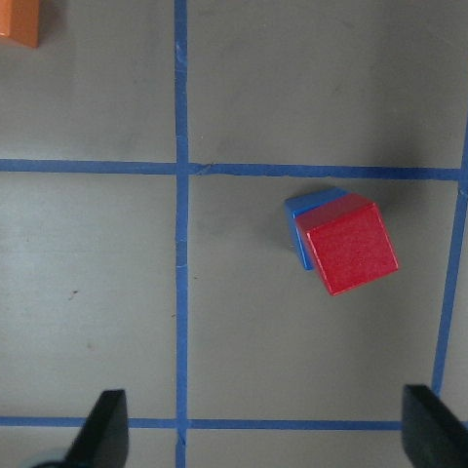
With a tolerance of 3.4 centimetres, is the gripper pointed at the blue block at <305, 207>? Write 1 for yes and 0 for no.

0

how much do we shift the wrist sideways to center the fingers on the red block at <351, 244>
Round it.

right: 7 centimetres

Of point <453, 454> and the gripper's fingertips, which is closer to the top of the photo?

the gripper's fingertips

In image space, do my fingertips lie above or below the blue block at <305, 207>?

below

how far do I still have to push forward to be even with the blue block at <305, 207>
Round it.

19 centimetres

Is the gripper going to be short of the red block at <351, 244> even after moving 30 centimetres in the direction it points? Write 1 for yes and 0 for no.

0

